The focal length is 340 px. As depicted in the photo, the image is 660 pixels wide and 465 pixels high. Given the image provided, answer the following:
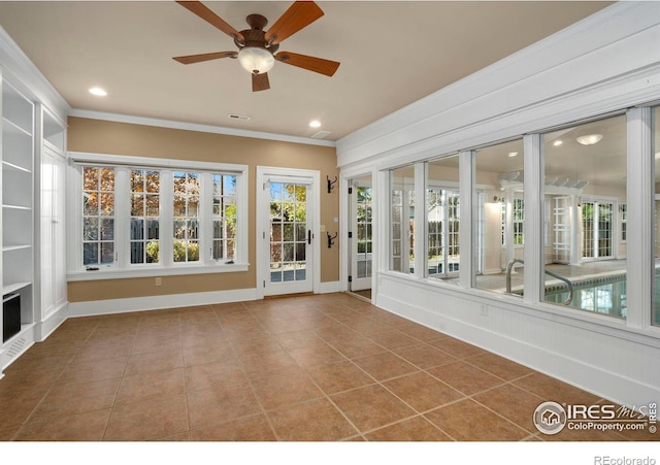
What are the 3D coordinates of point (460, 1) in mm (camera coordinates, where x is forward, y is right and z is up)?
(2322, 889, 1575)

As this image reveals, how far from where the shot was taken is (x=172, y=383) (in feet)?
8.84

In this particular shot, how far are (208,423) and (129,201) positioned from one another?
3767mm

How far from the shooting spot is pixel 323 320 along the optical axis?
4.42m

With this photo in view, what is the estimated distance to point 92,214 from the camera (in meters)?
4.66

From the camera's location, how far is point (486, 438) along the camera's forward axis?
1.98 meters

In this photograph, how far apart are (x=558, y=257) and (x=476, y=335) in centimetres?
109

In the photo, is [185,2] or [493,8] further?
[493,8]

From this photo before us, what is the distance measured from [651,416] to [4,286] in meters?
5.42

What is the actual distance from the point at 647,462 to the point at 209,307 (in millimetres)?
4754

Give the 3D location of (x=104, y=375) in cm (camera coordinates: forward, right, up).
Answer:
(282, -186, -119)

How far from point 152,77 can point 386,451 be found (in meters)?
3.91

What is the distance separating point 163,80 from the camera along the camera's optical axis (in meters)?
3.61

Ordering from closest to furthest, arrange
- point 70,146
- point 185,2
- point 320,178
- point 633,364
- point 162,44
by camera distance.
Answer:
point 185,2 < point 633,364 < point 162,44 < point 70,146 < point 320,178

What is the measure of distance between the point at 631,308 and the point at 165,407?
3.26m

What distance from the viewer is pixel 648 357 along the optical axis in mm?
2246

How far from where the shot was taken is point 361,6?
2.40 meters

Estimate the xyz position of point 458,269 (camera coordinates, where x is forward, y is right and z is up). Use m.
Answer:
(3.96, 1.49, -0.43)

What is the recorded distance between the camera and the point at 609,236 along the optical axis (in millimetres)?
2639

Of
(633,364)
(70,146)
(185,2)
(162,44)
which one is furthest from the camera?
(70,146)

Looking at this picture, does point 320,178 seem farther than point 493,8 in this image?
Yes

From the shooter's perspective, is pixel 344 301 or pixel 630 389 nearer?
pixel 630 389

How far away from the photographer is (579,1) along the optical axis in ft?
7.48
